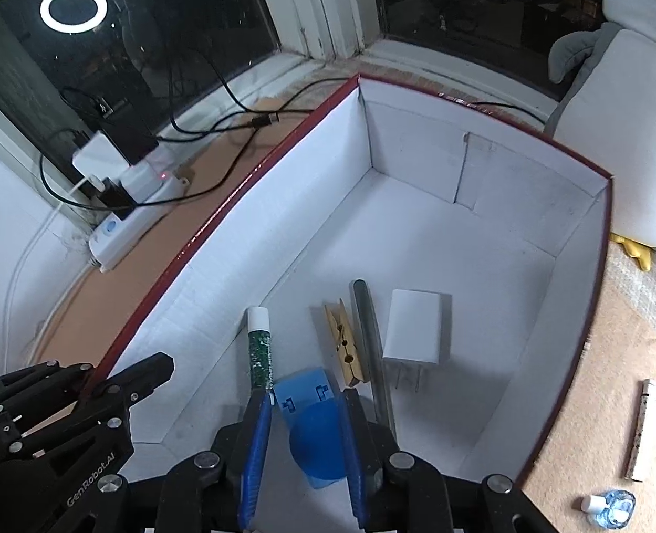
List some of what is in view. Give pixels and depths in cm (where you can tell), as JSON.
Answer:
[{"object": "lip balm tube", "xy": [261, 347], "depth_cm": 21.4}, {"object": "small clear bottle", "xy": [612, 510]}, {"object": "white box", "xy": [486, 223], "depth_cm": 24.8}, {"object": "grey spoon", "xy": [371, 345], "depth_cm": 21.2}, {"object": "tan mat", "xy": [617, 424]}, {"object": "white charger", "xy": [415, 334], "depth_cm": 19.3}]

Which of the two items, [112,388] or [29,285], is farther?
[29,285]

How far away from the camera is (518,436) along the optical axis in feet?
0.368

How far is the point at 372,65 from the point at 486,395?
44.1 centimetres

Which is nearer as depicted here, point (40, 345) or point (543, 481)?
point (543, 481)

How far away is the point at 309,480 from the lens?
0.174m

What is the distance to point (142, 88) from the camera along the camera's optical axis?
0.900 ft

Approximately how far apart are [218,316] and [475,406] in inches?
7.14

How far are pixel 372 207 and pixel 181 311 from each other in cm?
17.4

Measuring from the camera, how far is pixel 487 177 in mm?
217

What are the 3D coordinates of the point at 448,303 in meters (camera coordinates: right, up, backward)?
(0.087, -0.024, -0.221)

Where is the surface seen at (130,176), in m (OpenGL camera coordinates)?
(-0.199, 0.101, -0.282)

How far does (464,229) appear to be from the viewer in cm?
24.9

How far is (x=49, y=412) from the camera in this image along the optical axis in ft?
0.379

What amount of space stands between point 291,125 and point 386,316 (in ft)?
0.836

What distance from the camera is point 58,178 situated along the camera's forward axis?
0.841ft

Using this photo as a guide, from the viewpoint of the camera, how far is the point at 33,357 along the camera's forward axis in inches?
10.50

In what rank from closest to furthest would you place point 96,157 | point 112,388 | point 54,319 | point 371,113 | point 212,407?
1. point 112,388
2. point 212,407
3. point 371,113
4. point 96,157
5. point 54,319
